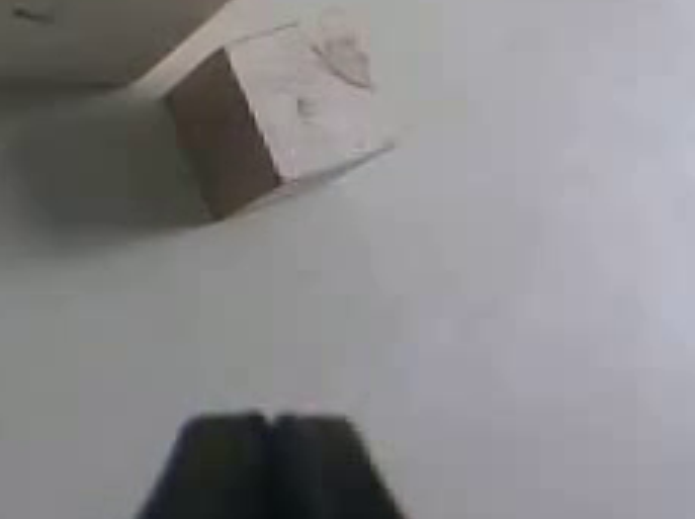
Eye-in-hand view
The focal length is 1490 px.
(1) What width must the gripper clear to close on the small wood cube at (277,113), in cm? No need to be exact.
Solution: Somewhere near 5 centimeters.
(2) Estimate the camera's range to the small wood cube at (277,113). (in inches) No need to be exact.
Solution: Depth: 15 inches.
